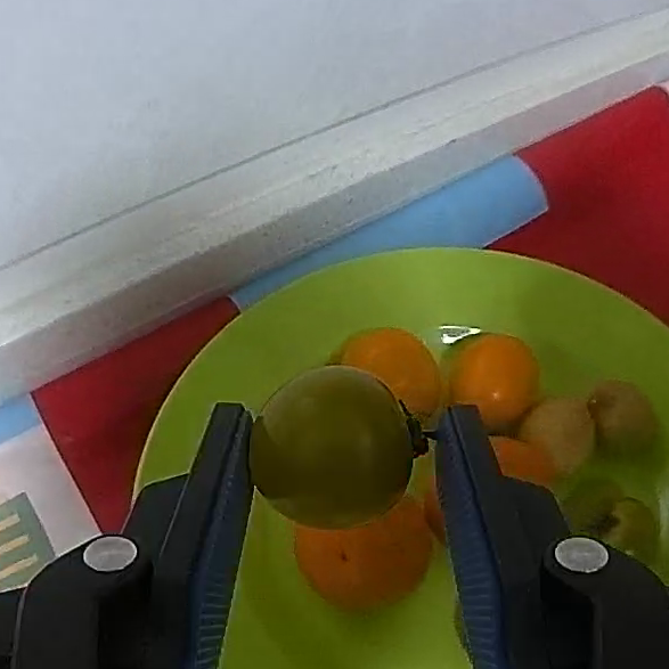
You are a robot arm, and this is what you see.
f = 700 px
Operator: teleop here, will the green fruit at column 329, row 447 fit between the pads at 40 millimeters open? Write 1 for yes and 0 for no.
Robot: 1
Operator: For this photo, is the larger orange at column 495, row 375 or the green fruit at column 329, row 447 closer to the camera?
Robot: the green fruit
